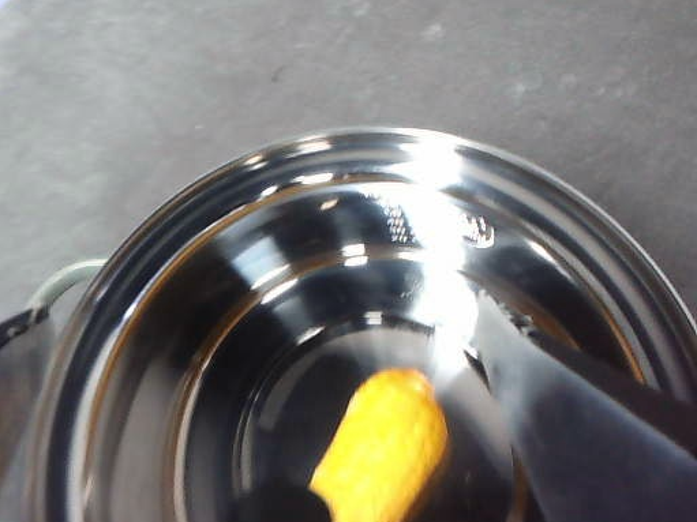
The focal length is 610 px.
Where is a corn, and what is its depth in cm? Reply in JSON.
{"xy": [381, 450], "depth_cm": 24.3}
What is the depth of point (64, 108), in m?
0.529
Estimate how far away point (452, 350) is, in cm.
30.1
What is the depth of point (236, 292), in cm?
30.5
